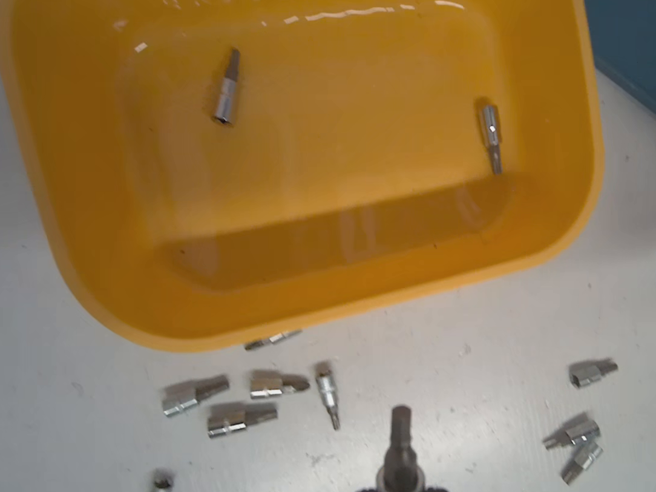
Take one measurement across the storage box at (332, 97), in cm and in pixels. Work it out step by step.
Real size: about 25.5 cm
Edge pixels: (21, 150), (592, 54)
Apparent size = sqrt((592 - 21)^2 + (150 - 54)^2) = 579 px
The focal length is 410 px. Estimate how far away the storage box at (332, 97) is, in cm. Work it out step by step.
Depth = focal length * real size / apparent size = 410 * 25.5 / 579 = 18.1 cm
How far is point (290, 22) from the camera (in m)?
0.230
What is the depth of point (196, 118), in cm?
22.7
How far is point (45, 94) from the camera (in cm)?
16.5
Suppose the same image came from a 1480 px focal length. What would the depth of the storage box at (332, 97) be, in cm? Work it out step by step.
Depth = focal length * real size / apparent size = 1480 * 25.5 / 579 = 65.2 cm
